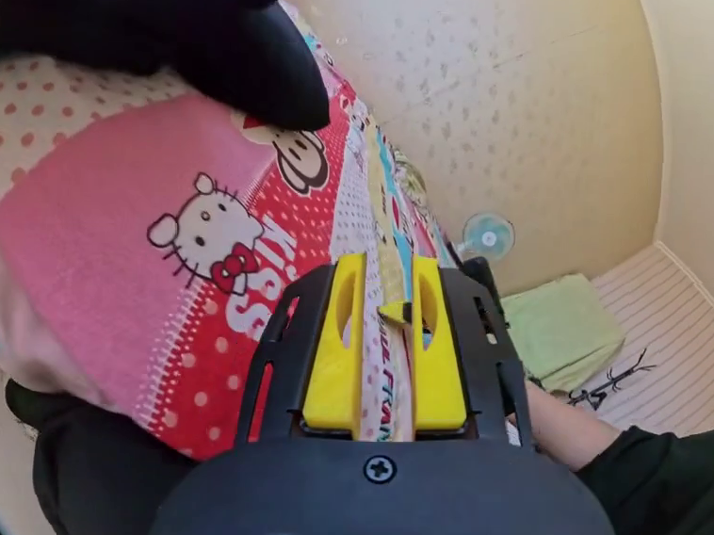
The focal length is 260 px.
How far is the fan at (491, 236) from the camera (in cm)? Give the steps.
Actual size ≈ 33.7 cm
Edges: (462, 233), (515, 240)
Size in pixels = √((515 - 462)² + (240 - 233)²) = 53 px
Depth = focal length · actual size / size in pixels = 260 · 33.7 / 53 = 165.3 cm
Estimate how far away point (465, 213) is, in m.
1.750
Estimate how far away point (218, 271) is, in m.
0.136
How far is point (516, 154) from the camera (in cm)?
151.0
